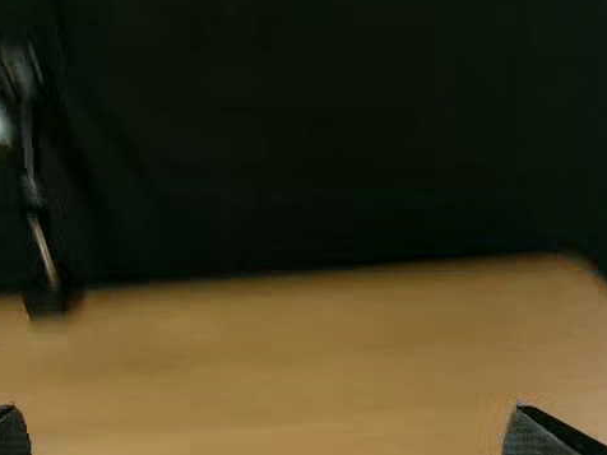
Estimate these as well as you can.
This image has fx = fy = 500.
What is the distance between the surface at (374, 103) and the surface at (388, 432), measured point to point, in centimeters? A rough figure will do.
About 40 centimeters, straight-line.
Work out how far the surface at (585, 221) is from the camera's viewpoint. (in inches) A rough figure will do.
That's 29 inches.
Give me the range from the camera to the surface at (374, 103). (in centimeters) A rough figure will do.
64 centimeters from the camera.
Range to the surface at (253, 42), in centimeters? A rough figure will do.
Roughly 60 centimeters.
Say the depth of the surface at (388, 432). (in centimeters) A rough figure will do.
Close to 45 centimeters.
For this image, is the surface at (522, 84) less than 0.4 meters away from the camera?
Nope
